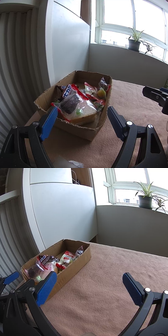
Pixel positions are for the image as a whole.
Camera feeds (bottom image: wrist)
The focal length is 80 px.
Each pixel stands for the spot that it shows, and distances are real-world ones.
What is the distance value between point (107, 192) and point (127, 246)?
3.354ft

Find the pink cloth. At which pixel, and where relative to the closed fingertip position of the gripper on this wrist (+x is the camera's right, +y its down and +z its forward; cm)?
(114, 284), offset (8.0, 6.4, 7.8)

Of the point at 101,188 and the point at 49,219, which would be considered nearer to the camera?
the point at 49,219

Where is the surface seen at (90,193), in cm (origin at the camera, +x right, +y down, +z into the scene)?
(5.2, -52.4, 57.9)

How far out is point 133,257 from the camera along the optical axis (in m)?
0.283

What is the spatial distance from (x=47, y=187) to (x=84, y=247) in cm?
36.1

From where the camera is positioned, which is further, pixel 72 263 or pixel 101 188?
pixel 101 188

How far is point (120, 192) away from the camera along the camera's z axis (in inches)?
39.38

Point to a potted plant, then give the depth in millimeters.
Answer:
(145,200), 409 millimeters

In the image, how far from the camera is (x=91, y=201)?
61.8 cm

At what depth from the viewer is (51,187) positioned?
286mm

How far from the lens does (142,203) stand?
0.461m

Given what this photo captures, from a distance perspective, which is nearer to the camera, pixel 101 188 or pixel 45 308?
pixel 45 308

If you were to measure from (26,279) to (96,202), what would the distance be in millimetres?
815

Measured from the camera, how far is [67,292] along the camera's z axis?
0.208 m

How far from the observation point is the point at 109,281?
0.222 metres

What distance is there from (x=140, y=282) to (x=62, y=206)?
512 millimetres

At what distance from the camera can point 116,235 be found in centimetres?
74.7

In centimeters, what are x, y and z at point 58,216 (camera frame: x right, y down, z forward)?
(-14.4, -19.4, 39.5)

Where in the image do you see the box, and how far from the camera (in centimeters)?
(68, 272), 22.5 centimeters
